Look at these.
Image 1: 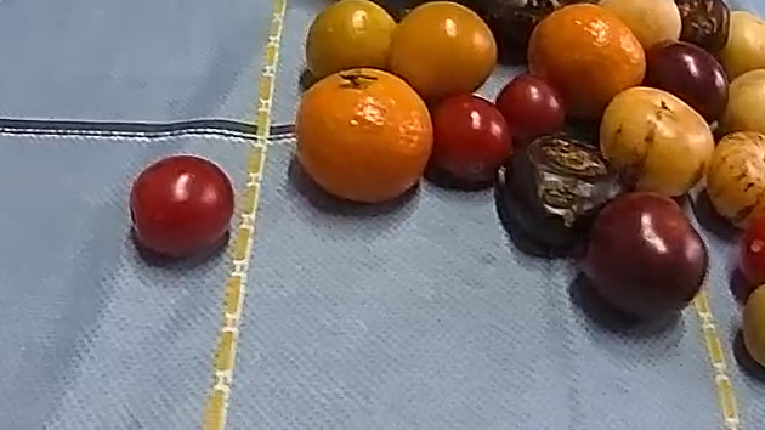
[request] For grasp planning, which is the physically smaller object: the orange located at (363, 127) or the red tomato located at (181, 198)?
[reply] The red tomato
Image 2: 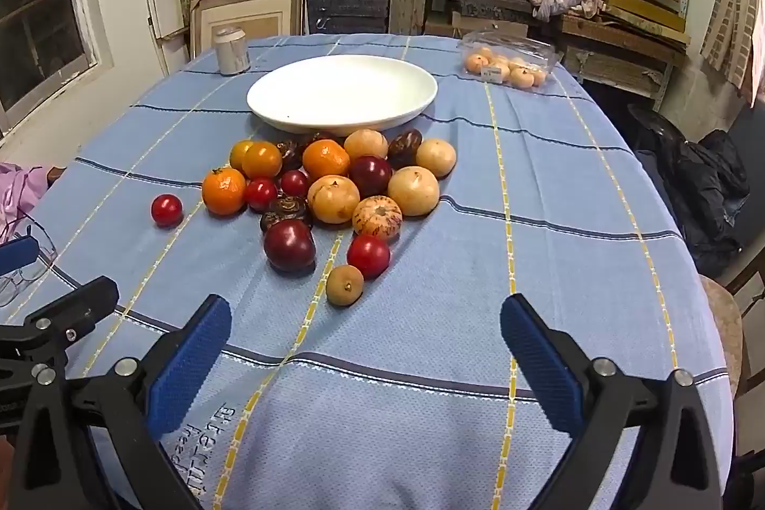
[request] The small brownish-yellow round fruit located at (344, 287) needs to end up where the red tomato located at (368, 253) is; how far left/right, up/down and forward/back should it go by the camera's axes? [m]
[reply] Right by 0.016 m; up by 0.020 m; forward by 0.020 m
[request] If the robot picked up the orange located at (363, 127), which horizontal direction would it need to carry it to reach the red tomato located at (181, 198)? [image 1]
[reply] Left
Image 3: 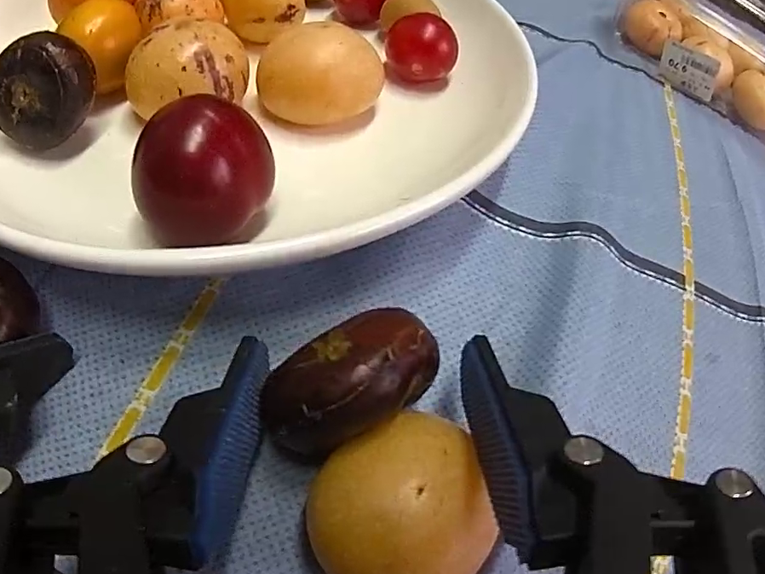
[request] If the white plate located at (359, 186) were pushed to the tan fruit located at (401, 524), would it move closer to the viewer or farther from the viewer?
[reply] Closer
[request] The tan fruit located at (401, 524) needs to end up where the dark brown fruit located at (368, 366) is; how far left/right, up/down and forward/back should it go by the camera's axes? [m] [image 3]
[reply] Left by 0.006 m; up by 0.028 m; forward by 0.016 m
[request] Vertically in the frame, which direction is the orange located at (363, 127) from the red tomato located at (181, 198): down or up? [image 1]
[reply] Up
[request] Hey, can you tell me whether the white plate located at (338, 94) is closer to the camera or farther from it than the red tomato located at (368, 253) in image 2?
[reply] Farther
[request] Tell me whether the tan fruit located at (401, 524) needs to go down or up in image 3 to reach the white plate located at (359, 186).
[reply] Up
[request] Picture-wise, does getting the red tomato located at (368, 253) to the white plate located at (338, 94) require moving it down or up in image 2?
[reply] Up
